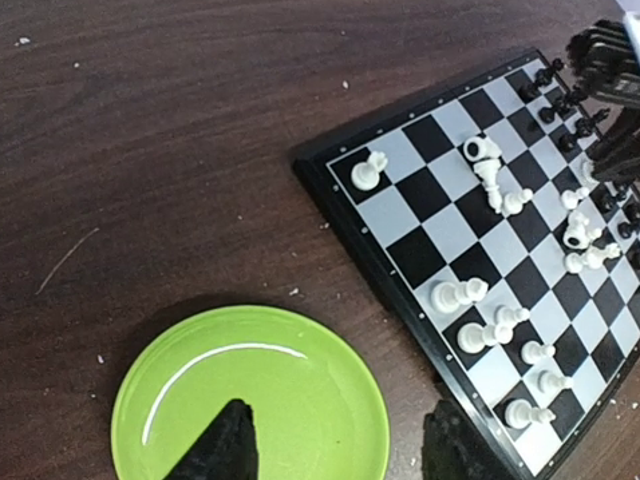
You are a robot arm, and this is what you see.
**Question:** Sideways distance, fingertips to the board at (x=426, y=229)?
**Answer:** 55 mm right

**Question:** Side offset from my fingertips to the green plate at (x=313, y=396)?
**Answer:** 15 mm left

**Question:** Looking at this frame, should the TCP go left to align with the white pawn at (x=367, y=171)?
**Answer:** no

**Question:** Advance the TCP 300 mm along its approach direction: would it remain short of the white pawn at (x=367, y=171)?
**Answer:** no

**Question:** Along the approach axis only, how far from the fingertips to the green plate at (x=313, y=396)?
**Answer:** 105 mm

**Question:** How far should the end effector advance along its axis to be level with the board at (x=426, y=229)?
**Answer:** 188 mm

